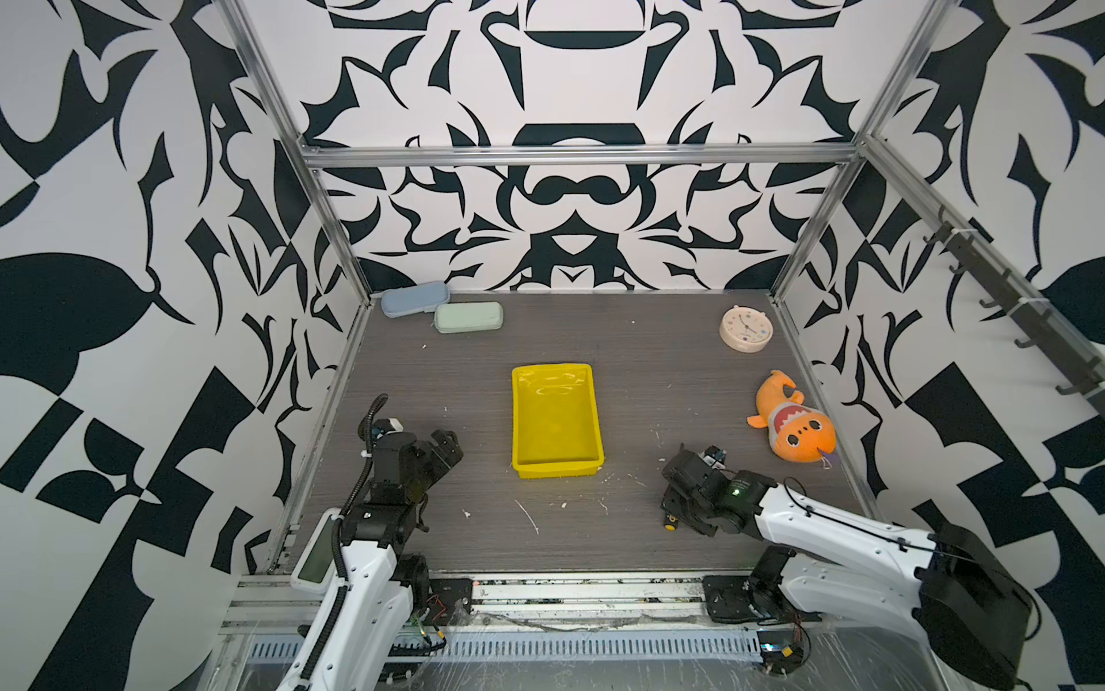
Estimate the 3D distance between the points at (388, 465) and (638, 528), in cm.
48.7
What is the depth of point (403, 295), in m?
1.197
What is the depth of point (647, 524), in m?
0.847
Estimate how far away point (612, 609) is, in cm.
75.0
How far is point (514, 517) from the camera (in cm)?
85.4
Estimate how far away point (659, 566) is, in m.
0.795
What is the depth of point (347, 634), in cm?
46.9
